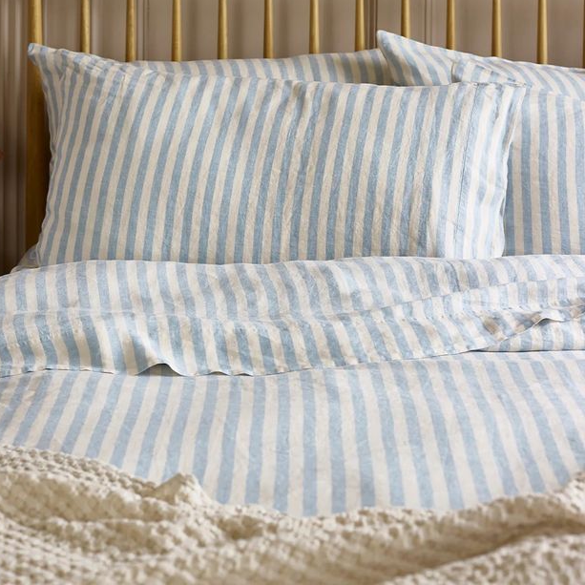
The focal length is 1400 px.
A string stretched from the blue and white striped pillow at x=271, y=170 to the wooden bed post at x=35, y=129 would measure 0.56m.
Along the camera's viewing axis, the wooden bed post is 2.50m out.
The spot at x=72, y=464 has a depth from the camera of 1.56m.
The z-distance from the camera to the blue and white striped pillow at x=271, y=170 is 2.12m.
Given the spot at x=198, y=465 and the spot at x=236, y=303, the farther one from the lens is the spot at x=236, y=303.
